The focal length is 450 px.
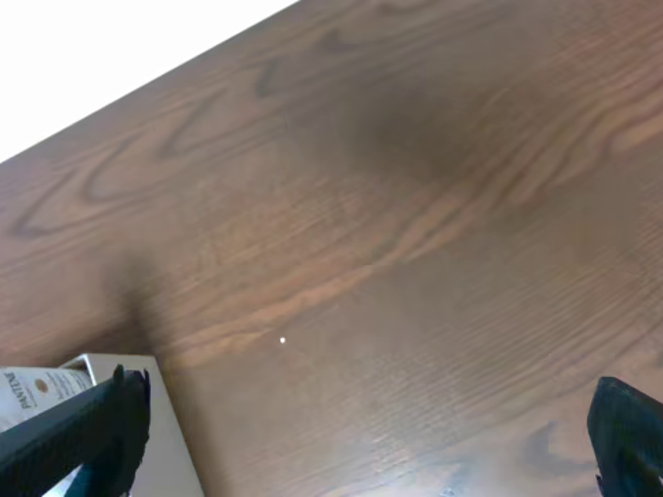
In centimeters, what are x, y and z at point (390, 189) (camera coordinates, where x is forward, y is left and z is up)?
(45.0, -6.0, 5.9)

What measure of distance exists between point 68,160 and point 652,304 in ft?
2.125

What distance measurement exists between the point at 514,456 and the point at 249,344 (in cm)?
25.9

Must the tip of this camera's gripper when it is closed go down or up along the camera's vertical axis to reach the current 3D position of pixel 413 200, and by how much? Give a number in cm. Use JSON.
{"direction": "up", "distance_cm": 8.2}

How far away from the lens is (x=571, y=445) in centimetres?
35.1

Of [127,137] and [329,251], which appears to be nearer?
[329,251]

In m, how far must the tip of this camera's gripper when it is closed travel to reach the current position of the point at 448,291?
0.330

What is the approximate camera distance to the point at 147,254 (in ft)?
1.651

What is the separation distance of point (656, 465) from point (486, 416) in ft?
1.088

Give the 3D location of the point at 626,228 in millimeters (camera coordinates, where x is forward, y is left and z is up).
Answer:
(381, -266, 18)

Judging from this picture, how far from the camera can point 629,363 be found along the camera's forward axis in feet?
1.162

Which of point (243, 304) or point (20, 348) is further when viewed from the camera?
point (20, 348)

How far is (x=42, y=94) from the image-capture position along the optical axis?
21.28 inches

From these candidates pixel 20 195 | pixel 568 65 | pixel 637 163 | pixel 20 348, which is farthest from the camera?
pixel 20 195

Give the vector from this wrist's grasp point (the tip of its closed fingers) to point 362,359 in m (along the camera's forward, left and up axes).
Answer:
(0.319, -0.022, -0.068)

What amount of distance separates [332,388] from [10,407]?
0.238 m

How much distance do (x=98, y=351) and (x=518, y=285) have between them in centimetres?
42.9

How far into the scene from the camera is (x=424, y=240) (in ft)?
1.402

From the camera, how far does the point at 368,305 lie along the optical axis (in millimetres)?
425

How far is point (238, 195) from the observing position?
49.4 centimetres

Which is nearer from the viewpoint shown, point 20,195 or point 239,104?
point 239,104

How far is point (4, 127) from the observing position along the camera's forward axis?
0.560 m

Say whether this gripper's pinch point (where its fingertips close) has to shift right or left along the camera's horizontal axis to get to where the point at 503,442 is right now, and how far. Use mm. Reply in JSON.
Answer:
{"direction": "right", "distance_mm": 137}

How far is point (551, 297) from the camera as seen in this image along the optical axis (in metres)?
0.384

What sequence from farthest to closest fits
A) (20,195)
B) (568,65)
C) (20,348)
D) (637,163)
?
1. (20,195)
2. (20,348)
3. (568,65)
4. (637,163)

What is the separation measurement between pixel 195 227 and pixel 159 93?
7.41 inches

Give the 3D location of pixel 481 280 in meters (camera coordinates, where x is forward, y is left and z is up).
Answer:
(0.404, -0.139, -0.030)
